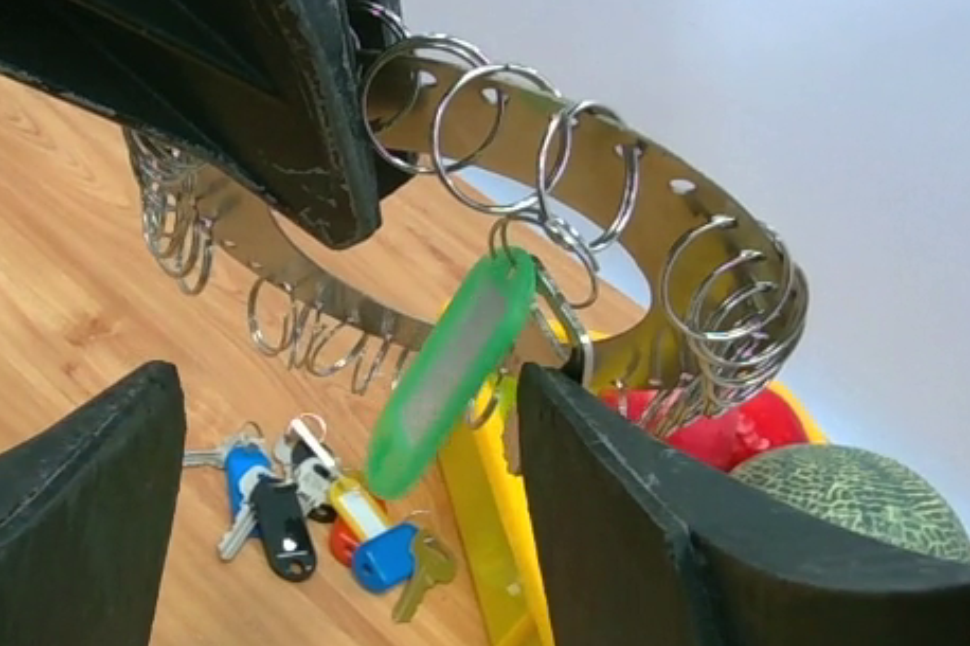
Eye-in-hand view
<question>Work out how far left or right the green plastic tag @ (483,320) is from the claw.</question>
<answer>Just about 2.6 cm right.</answer>
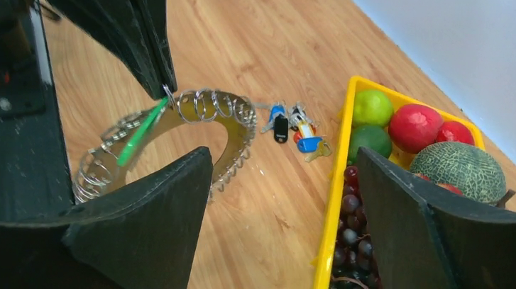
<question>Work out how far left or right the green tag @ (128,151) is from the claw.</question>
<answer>Just about 8.9 cm left.</answer>
